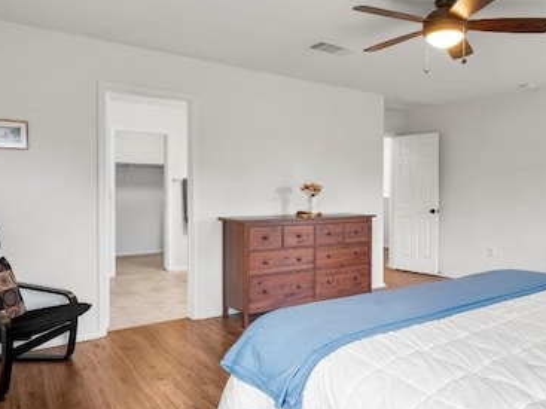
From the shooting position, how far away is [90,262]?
12.9 feet

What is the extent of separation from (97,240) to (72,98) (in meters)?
1.16

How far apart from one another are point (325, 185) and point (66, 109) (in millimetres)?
2712

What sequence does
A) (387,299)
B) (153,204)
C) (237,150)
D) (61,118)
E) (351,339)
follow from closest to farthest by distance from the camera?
(351,339) < (387,299) < (61,118) < (237,150) < (153,204)

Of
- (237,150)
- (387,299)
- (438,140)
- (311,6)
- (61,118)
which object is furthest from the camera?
(438,140)

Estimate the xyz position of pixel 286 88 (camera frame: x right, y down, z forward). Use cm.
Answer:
(17, -127, 488)

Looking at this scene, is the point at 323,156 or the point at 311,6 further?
the point at 323,156

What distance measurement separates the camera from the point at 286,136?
492 centimetres

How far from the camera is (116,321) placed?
14.3 feet

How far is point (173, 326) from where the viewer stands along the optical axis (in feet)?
13.8

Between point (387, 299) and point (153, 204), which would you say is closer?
point (387, 299)

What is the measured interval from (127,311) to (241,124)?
219cm

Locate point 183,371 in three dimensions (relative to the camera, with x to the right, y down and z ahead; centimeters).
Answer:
(-59, 114, 320)

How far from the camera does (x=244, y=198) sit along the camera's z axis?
4.70m

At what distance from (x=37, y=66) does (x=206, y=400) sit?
2.80 m

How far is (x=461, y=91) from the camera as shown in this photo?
203 inches

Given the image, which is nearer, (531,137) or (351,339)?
(351,339)

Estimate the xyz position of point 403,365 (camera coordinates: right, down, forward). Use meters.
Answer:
(0.43, 0.53, 1.42)

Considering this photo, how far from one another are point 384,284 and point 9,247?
4026 mm

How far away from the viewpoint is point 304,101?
5.02 m

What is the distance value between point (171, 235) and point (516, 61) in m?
5.11

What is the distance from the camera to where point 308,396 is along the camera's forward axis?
1533 millimetres

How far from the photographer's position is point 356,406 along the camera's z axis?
1350 millimetres
